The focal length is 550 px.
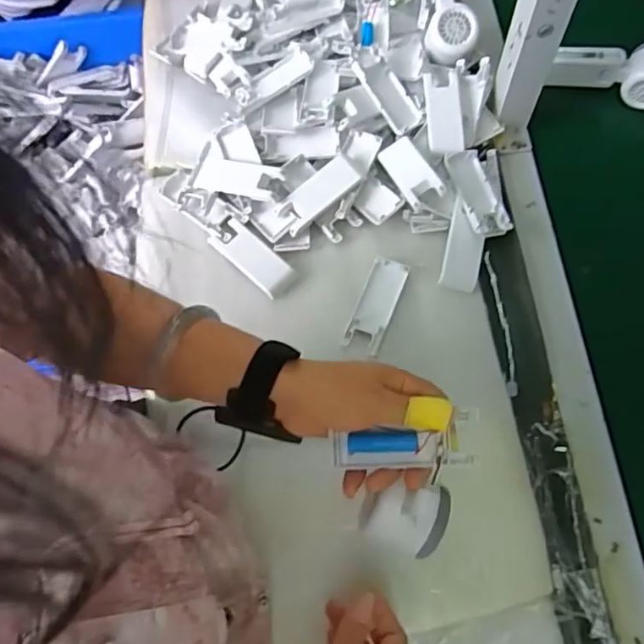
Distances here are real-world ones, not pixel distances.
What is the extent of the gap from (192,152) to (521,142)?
0.385 m

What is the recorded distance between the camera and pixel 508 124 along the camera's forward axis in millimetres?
630

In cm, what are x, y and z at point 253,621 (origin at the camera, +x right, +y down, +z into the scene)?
(-5.1, 22.6, 42.0)

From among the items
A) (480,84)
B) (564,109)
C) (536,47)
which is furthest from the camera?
(564,109)

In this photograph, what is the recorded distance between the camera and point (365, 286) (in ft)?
1.922

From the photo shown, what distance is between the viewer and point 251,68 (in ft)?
2.113

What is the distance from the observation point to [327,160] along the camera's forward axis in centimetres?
61.5

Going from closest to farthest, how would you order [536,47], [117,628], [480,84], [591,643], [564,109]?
[117,628] → [591,643] → [536,47] → [480,84] → [564,109]

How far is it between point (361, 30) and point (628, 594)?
0.645 metres

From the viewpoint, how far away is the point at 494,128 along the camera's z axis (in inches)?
24.08

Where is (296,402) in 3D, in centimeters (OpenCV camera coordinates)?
(-1.6, 5.4, 37.4)

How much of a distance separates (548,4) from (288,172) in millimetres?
295

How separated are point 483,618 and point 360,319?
295 millimetres

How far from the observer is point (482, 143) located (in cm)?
61.5

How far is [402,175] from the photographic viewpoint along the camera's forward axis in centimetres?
57.7

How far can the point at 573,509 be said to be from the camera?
501 millimetres

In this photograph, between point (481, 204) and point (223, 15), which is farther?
point (223, 15)

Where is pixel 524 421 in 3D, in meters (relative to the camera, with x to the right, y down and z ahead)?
(0.199, 0.097, 0.529)

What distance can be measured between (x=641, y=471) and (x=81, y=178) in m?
0.826

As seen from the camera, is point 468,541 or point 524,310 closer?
point 468,541

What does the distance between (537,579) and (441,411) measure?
22.9cm

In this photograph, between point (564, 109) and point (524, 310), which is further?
point (564, 109)

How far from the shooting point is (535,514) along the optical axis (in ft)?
1.634
